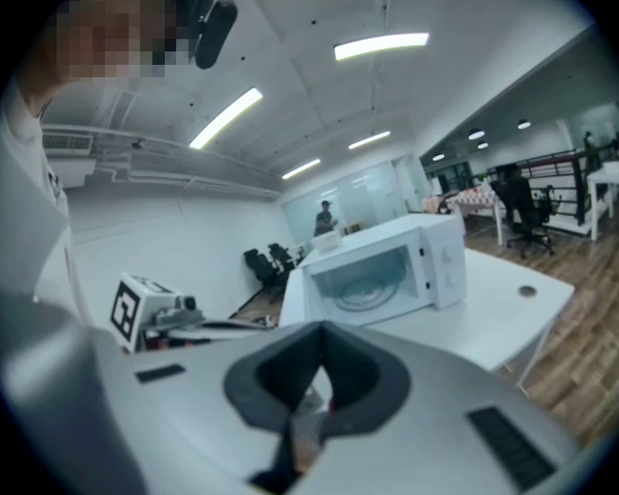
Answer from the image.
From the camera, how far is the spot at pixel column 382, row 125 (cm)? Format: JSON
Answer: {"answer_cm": 411.1}
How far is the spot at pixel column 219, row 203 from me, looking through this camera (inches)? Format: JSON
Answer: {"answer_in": 136.9}
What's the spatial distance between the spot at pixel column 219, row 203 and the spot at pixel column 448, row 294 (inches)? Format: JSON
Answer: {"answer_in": 167.4}
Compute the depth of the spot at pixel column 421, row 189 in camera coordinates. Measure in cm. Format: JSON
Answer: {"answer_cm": 439.9}
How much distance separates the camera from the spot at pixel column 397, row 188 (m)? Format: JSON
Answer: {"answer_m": 4.549}
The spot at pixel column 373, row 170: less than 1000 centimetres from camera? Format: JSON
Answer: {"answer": true}
